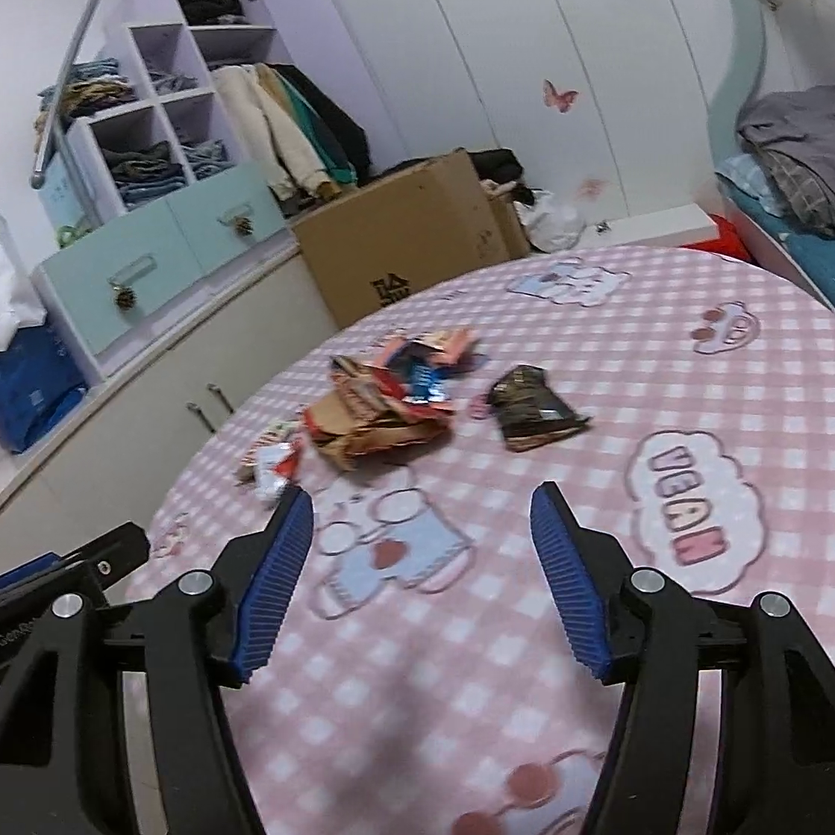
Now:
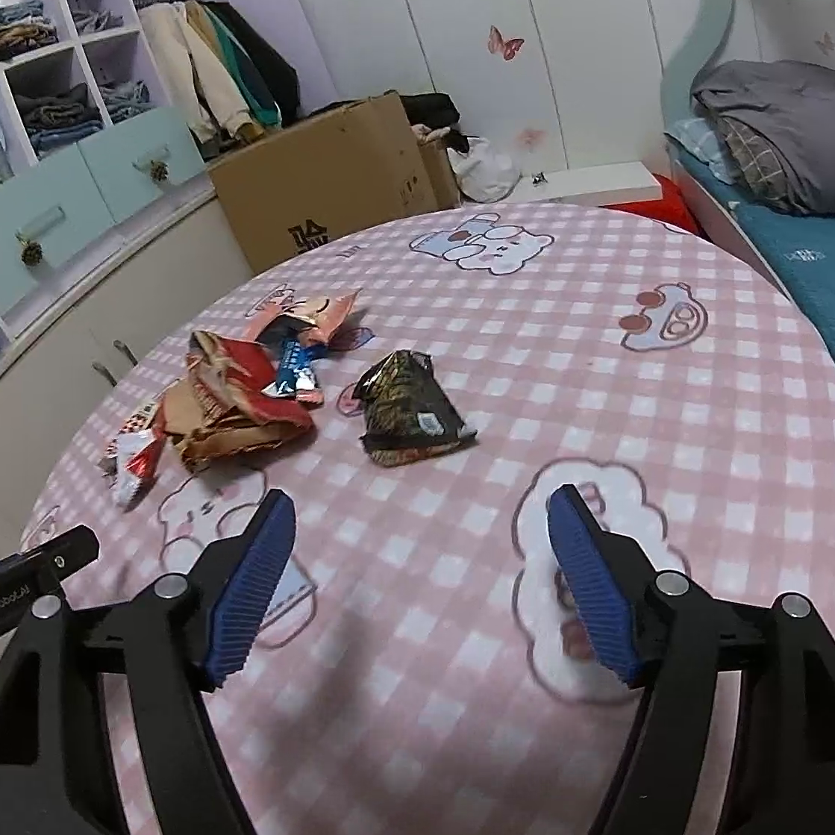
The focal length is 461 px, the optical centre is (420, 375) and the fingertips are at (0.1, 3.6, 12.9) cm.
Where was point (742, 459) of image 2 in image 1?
[792, 421]
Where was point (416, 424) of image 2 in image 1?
[541, 417]
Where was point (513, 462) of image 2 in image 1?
[620, 438]
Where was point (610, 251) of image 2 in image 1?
[678, 282]
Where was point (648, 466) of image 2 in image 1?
[723, 432]
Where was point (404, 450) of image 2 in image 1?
[535, 435]
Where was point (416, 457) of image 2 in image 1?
[544, 441]
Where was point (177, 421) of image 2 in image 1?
[331, 425]
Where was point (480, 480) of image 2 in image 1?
[596, 453]
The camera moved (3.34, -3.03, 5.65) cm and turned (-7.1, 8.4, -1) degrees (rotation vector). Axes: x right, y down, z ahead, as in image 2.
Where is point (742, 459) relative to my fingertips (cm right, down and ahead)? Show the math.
In image 1: (792, 421)
Lens distortion: significant, but it mostly cancels in the depth
With the camera's turn undone = (792, 421) rotated by (7.1, -8.4, 1) degrees = (690, 367)
Disparity in y = 367 − 459 = -92 px
Pixels from centre = 367 − 375 = -8 px
Depth = (focal length × move down − pixels from centre × move ahead) / disparity = (461 × (-3.03) − (-8) × 5.65) / (-92) = (-1396.83 − (-45.2)) / (-92) = -1351.63 / (-92) = 14.7 cm
Right of the camera ≈ 12.7 cm
Down from the camera ≈ 3.3 cm
From the fingertips = (right, down, depth) − fingertips = (12.7, 3.3, 14.7) − (0.1, 3.6, 12.9) = (12.6, -0.3, 1.8) cm
Is that point where the fingertips would close? no
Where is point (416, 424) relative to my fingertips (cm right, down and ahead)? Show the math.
In image 1: (541, 417)
Lens distortion: small
With the camera's turn undone = (541, 417) rotated by (7.1, -8.4, 1) degrees = (470, 361)
Disparity in y = 361 − 424 = -63 px
Pixels from centre = 361 − 375 = -14 px
Depth = (focal length × move down − pixels from centre × move ahead) / disparity = (461 × (-3.03) − (-14) × 5.65) / (-63) = (-1396.83 − (-79.1)) / (-63) = -1317.73 / (-63) = 20.9 cm
Right of the camera = (x − centre x) × depth / focal length = (416 − 420) × 20.9 / 461 = -0.2 cm
Down from the camera = (y − centre y) × depth / focal length = (424 − 375) × 20.9 / 461 = 2.2 cm
From the fingertips = (right, down, depth) − fingertips = (-0.2, 2.2, 20.9) − (0.1, 3.6, 12.9) = (-0.3, -1.4, 8.0) cm
Is that point where the fingertips would close? no
